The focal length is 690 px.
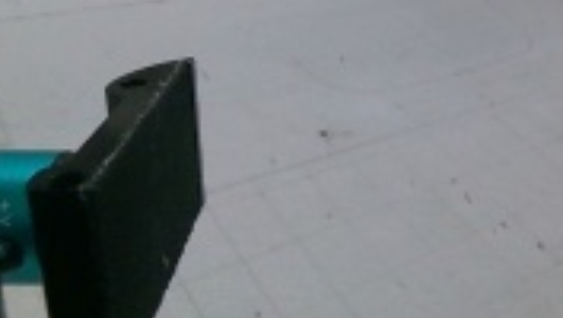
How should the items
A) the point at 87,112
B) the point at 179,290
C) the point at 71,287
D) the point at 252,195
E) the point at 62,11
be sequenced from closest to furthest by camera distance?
the point at 71,287 → the point at 179,290 → the point at 252,195 → the point at 87,112 → the point at 62,11

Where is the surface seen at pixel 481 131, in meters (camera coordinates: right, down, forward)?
(0.085, -0.011, 0.287)

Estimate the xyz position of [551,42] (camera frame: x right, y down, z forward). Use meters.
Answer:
(0.148, -0.063, 0.360)

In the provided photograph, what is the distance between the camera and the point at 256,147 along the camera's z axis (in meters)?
0.259

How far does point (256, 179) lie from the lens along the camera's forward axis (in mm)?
246

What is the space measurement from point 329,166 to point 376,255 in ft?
0.143

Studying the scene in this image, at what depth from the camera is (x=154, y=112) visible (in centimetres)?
8.8

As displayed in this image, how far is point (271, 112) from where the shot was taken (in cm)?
27.6

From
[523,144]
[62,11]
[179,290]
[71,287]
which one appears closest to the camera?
[71,287]

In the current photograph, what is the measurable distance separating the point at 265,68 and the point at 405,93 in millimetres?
62

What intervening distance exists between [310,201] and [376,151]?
42 mm

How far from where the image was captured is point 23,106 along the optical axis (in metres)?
0.258

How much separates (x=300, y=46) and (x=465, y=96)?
80 mm

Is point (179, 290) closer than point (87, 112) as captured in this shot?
Yes

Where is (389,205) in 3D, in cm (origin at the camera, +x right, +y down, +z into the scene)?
(3.9, 1.6, 24.5)

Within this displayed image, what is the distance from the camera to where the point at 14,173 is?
8.3cm

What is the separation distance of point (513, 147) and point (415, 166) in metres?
0.050

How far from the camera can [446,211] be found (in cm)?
24.7

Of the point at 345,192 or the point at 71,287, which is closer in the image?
the point at 71,287

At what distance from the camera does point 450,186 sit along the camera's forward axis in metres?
0.258

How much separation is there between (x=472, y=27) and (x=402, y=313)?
20.2 cm

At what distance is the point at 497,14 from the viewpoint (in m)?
0.377

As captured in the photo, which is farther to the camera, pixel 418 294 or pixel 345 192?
pixel 345 192
